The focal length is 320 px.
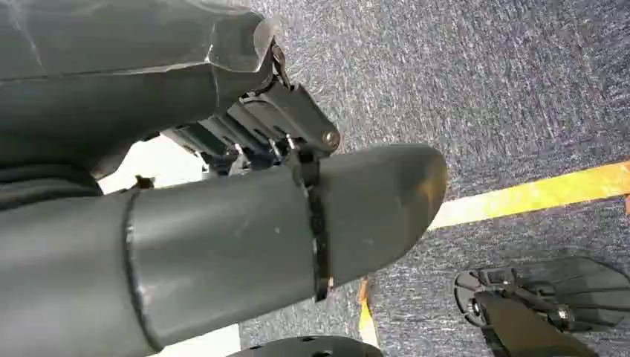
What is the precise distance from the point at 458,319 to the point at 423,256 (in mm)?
120

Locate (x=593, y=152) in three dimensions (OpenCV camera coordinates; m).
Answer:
(0.371, -0.037, 0.427)

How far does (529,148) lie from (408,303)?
1.162 ft

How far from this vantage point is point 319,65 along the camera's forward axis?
78.4 cm

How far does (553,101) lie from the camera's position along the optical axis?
1.504 feet

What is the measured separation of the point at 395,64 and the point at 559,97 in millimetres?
290

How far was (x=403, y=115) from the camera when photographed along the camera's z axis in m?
0.626

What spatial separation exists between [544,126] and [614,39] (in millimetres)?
129

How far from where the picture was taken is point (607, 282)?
41.0cm

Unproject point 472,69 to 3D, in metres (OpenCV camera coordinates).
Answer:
(0.257, -0.188, 0.536)

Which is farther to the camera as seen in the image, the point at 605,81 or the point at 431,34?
the point at 431,34

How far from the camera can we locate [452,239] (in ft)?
1.837

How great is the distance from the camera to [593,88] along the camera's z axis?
0.428m

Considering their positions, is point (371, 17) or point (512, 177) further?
point (371, 17)

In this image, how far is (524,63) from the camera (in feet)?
1.586

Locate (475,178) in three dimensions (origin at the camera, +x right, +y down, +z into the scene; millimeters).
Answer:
(260, -3, 533)

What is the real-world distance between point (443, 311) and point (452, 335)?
1.63 inches

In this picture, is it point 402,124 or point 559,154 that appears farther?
point 402,124

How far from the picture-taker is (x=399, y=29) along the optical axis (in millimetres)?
634

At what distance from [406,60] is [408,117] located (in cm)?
11.3

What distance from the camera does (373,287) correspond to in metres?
0.679
